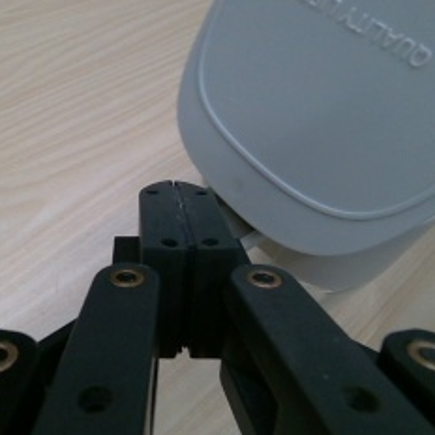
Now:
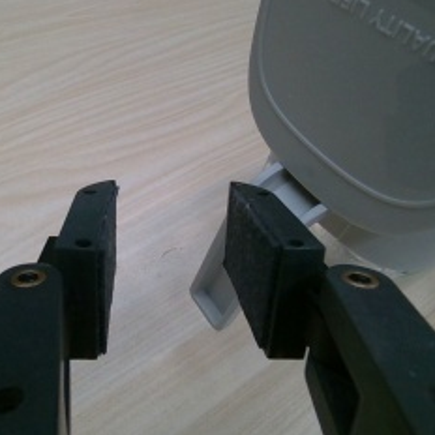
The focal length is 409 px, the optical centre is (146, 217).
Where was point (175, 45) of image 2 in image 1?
[120, 37]
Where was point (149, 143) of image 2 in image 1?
[94, 150]
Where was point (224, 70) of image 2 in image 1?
[172, 60]
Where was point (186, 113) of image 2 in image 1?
[133, 112]
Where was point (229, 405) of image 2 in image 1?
[183, 427]
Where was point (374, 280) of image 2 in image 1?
on the gripper
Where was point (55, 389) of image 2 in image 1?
on the gripper
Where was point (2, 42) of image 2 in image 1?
out of view
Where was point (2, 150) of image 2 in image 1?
out of view
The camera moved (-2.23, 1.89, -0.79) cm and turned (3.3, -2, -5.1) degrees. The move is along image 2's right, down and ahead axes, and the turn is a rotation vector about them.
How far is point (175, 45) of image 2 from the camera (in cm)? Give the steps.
In image 1: (120, 37)
Lens distortion: small
With the camera's turn undone = (120, 37) rotated by (-3.3, 2, 5.1) degrees = (149, 64)
Parallax in x = 149 − 175 = -26 px
Pixels from centre = 149 − 146 = 3 px
Depth = (focal length × move right − pixels from centre × move ahead) / parallax = (409 × (-2.23) − 3 × (-0.79)) / (-26) = (-912.07 − (-2.37)) / (-26) = -909.7 / (-26) = 35.0 cm
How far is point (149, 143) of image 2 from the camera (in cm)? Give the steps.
In image 1: (94, 150)
Lens distortion: small
With the camera's turn undone = (94, 150) rotated by (-3.3, 2, 5.1) degrees = (114, 170)
Parallax in x = 114 − 149 = -35 px
Pixels from centre = 114 − 146 = -32 px
Depth = (focal length × move right − pixels from centre × move ahead) / parallax = (409 × (-2.23) − (-32) × (-0.79)) / (-35) = (-912.07 − 25.28) / (-35) = -937.35 / (-35) = 26.8 cm
